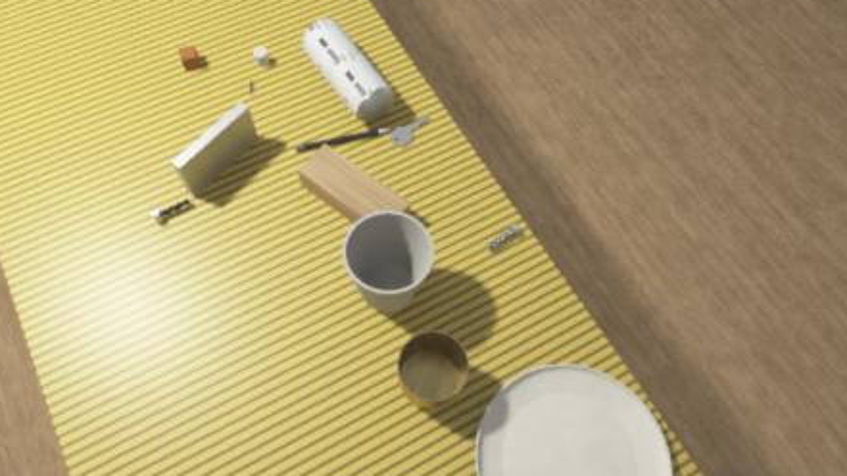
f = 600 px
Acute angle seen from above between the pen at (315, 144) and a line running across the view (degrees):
16
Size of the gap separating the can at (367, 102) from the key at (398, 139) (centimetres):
2.2
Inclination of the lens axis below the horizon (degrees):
63
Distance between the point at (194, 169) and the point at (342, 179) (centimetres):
16.0
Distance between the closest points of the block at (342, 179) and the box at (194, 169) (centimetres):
8.1
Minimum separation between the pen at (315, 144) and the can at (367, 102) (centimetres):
1.0
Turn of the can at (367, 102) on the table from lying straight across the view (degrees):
55
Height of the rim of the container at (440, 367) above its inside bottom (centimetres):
5.2
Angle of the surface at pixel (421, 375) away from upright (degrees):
90
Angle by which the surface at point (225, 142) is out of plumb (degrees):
1
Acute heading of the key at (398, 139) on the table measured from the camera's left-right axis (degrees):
42
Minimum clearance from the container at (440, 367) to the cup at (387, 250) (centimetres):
3.8
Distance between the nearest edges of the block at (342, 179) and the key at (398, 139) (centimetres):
6.8
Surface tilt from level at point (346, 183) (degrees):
0
